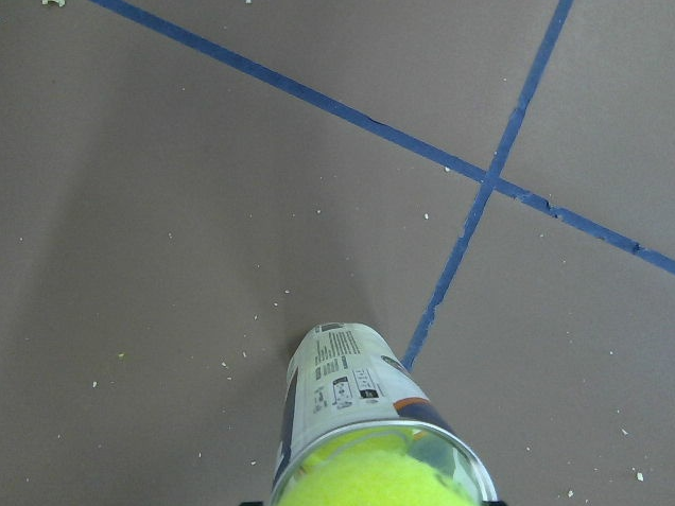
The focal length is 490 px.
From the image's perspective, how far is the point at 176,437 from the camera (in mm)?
362

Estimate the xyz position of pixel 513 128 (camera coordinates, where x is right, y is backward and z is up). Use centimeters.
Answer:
(13.1, -36.9, 9.3)

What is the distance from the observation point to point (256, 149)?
358 millimetres

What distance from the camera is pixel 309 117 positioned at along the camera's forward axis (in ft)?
1.179

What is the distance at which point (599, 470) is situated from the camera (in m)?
0.383

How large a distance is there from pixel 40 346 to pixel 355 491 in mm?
290

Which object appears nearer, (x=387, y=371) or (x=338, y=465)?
(x=338, y=465)

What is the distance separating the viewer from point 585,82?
371 millimetres

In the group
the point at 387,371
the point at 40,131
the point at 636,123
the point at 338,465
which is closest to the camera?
the point at 338,465

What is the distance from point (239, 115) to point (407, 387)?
23.3 cm

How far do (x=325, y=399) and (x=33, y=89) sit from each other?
30.6 cm

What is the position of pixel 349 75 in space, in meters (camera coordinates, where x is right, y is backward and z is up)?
(0.009, -0.360, 0.129)

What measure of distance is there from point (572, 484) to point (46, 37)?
512 millimetres

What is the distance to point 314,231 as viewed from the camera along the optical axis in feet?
1.189

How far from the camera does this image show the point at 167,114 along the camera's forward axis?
1.159 ft

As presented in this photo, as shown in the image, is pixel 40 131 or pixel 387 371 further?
pixel 40 131

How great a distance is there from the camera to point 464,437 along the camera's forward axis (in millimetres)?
375

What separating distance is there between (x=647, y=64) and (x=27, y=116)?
0.458 meters

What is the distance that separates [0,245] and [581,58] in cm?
44.5

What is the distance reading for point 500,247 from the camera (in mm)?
372

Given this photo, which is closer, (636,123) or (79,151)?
(79,151)

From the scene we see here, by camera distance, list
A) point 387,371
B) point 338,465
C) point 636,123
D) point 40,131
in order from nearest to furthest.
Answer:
point 338,465, point 387,371, point 40,131, point 636,123

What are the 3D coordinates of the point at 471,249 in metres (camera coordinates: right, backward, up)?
(0.101, -0.370, 0.002)
